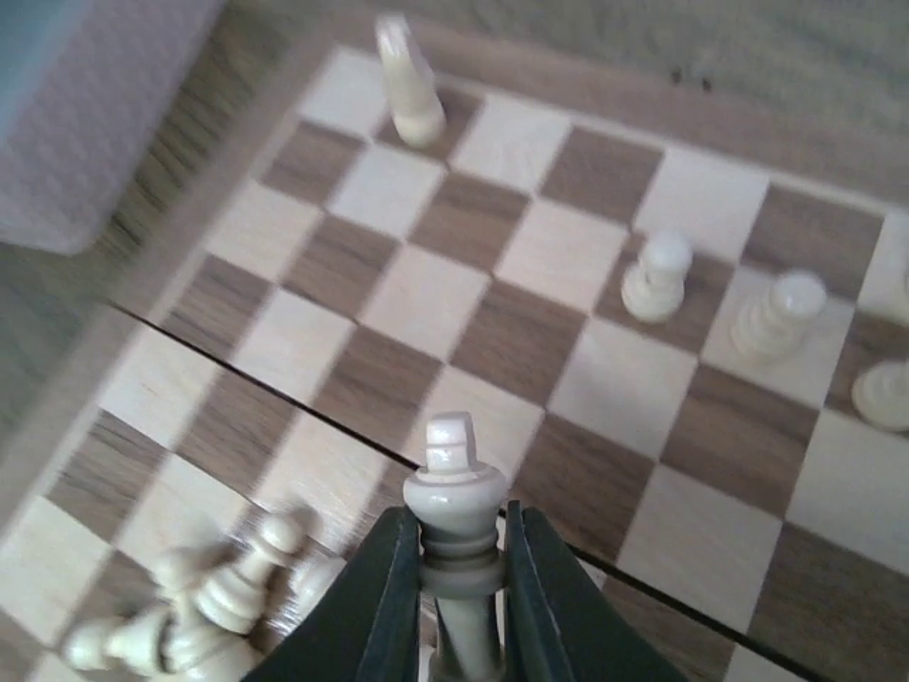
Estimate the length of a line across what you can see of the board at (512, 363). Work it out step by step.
Actual size ≈ 21.6 cm
Endpoints: (117, 363), (872, 363)
Apparent size = 872 - 117 = 755 px
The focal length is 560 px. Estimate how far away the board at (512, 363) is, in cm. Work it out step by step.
Distance = focal length · actual size / apparent size = 560 · 21.6 / 755 = 16.0 cm
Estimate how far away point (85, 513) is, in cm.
16.1
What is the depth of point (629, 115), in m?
0.176
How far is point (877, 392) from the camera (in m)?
0.129
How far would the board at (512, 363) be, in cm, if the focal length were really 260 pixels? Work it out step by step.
Distance = focal length · actual size / apparent size = 260 · 21.6 / 755 = 7.4 cm
